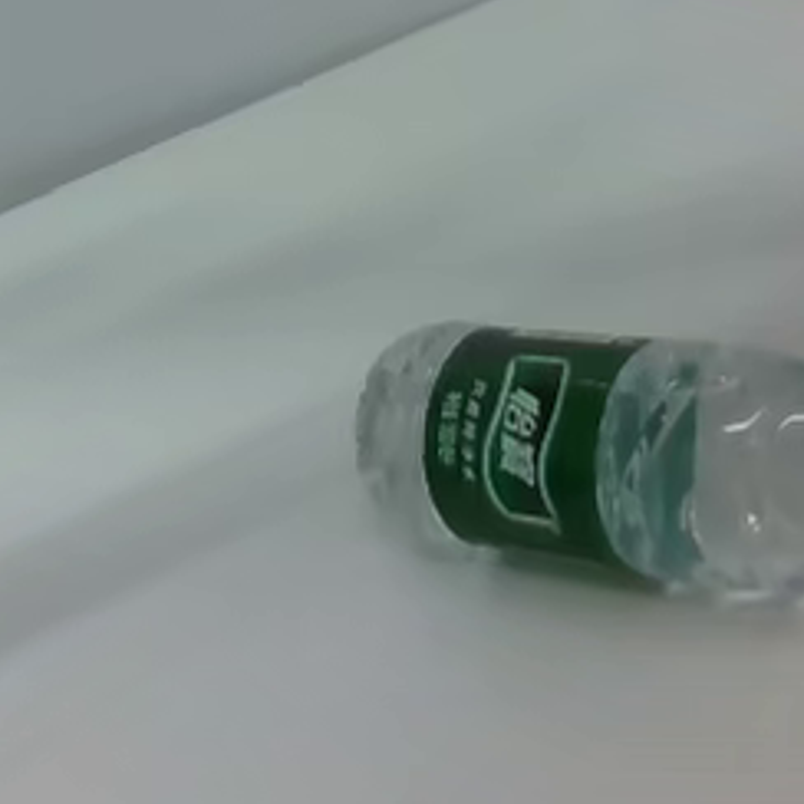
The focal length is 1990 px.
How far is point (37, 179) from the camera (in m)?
0.988
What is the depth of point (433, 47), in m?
0.997
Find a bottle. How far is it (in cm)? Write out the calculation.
Position in the image: (683, 466)
Opposite edges: (693, 590), (728, 349)
Span in pixels = sqrt((728 - 693)^2 + (590 - 349)^2) = 244 px
Real span ≈ 6.0 cm
Depth = focal length * real span / span in pixels = 1990 * 6.0 / 244 = 48.9 cm
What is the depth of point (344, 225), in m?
0.816
